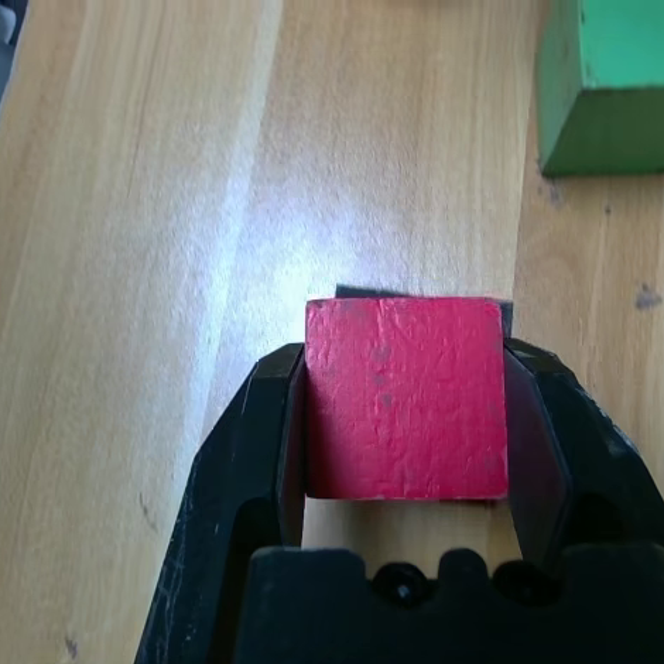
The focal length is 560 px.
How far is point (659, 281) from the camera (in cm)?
14.8
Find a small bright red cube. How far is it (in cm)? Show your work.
Position in the image: (404, 397)
Edges: (405, 298), (407, 497)
Size in the image = sqrt((407 - 405)^2 + (497 - 298)^2) = 199 px
True size: about 4.1 cm
Distance = focal length * true size / size in the image = 560 * 4.1 / 199 = 11.5 cm
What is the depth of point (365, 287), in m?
0.157
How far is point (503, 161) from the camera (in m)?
0.160
